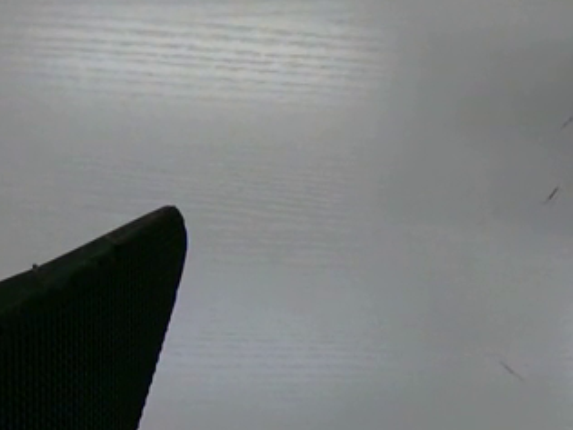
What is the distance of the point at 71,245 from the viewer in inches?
15.87

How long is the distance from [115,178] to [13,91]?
68 millimetres

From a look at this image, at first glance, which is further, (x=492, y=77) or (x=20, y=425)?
(x=492, y=77)

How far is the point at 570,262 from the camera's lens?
34.7 cm

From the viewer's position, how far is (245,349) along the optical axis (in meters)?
0.398

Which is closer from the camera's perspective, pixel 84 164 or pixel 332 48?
pixel 332 48

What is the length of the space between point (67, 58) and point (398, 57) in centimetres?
16.7

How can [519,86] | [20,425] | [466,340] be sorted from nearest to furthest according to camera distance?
[20,425] < [519,86] < [466,340]

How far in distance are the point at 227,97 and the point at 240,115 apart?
0.011 meters

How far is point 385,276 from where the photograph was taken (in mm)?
370

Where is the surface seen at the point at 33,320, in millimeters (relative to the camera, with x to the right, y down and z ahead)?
(-32, 13, 102)

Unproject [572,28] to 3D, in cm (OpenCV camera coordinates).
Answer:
(13.6, -8.9, 31.7)

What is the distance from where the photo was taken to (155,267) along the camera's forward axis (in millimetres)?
143

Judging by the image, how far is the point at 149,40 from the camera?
0.366 meters

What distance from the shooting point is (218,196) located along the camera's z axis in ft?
1.243

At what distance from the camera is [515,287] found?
1.171 ft

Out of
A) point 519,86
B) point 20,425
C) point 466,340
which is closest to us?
point 20,425

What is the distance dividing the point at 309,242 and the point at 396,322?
62mm

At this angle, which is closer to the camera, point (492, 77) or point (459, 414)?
point (492, 77)

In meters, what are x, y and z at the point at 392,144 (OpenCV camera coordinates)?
(0.053, -0.035, 0.352)

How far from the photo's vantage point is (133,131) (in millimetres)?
380

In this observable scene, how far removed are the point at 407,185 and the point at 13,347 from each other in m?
0.276

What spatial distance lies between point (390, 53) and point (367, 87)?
0.021m
